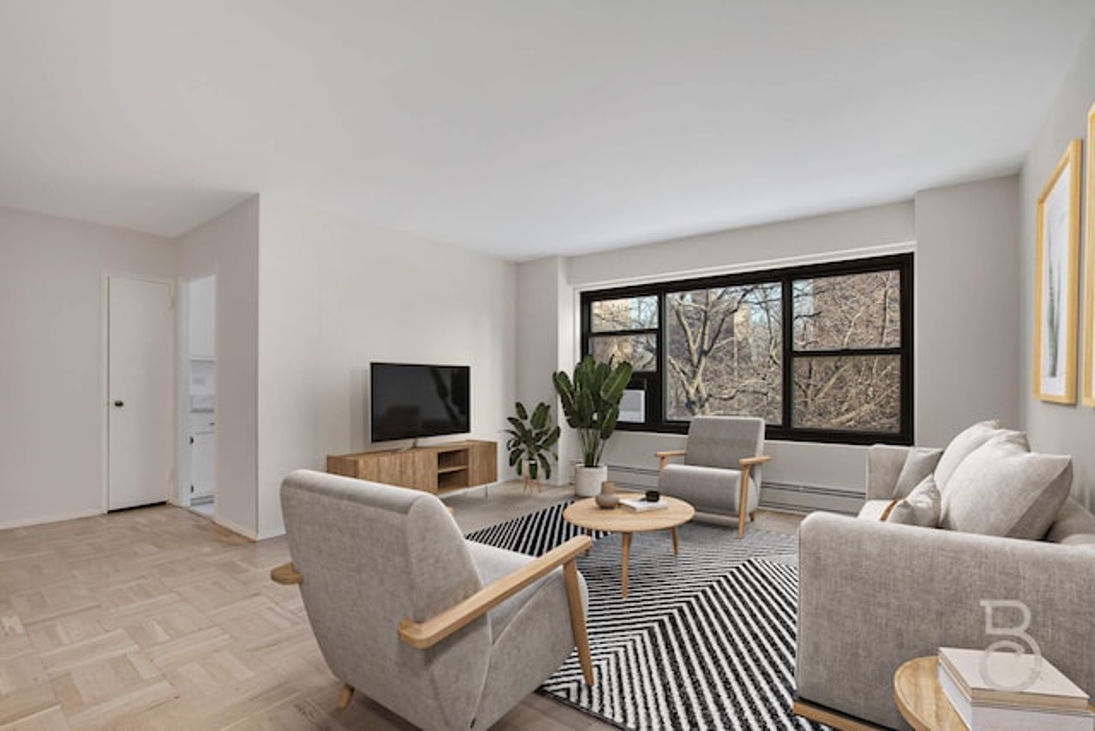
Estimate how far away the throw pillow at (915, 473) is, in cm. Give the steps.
Opposite edges: (890, 498), (943, 449)
Physical span ≈ 38.9 cm
Span in pixels = √((943 − 890)² + (498 − 449)²) = 72 px
Focal length ≈ 550 px
Depth = focal length × physical span ÷ span in pixels = 550 × 38.9 ÷ 72 = 297.2 cm
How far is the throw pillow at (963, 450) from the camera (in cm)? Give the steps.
Opposite edges: (997, 421), (935, 484)
Physical span ≈ 40.3 cm
Span in pixels = √((997 − 935)² + (484 − 421)²) = 88 px
Depth = focal length × physical span ÷ span in pixels = 550 × 40.3 ÷ 88 = 251.9 cm
